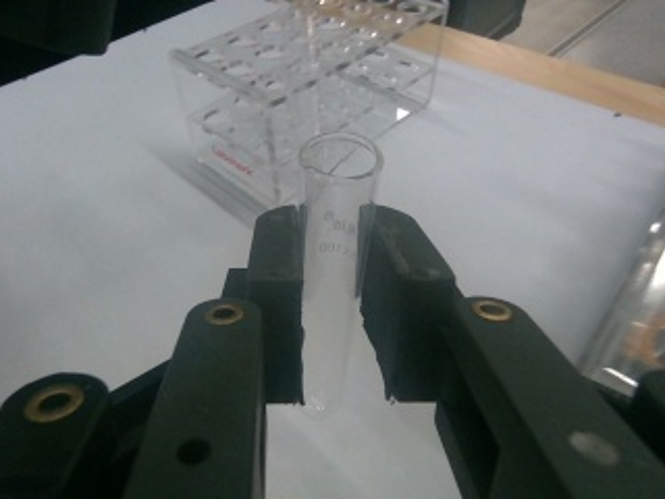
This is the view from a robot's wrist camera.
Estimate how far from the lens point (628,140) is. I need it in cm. Approximately 30.9 centimetres.
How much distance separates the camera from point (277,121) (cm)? Approximately 22.6 centimetres.
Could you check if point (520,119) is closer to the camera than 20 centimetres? No.
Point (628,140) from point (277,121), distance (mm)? Approximately 236 millimetres.
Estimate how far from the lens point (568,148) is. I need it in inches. Approximately 12.0 inches.
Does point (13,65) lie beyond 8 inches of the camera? Yes.
